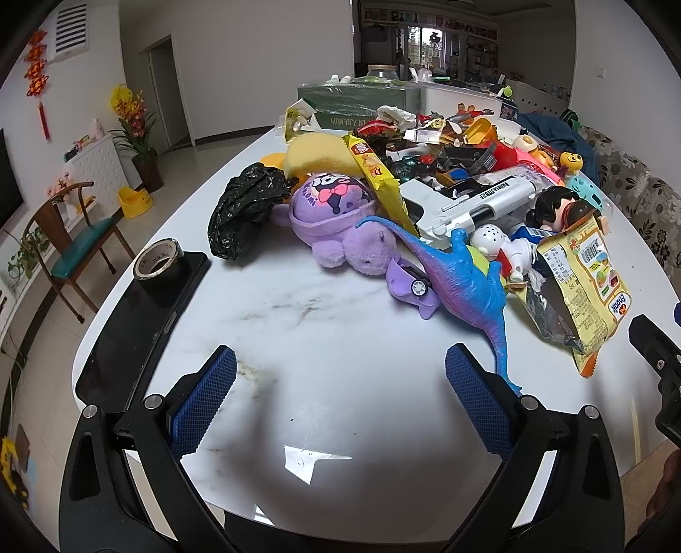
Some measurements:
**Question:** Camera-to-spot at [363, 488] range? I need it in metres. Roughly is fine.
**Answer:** Estimated at 0.10 metres.

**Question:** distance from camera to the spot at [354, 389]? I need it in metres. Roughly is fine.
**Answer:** Its depth is about 0.14 metres.

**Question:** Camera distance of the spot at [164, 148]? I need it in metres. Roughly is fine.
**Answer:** 2.92 metres from the camera.

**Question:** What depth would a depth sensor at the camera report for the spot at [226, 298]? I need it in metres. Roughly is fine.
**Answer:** Roughly 0.18 metres from the viewpoint.

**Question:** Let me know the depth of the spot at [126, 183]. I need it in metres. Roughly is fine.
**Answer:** Roughly 1.80 metres.

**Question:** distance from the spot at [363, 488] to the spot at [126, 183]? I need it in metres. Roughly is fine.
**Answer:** I get 2.92 metres.

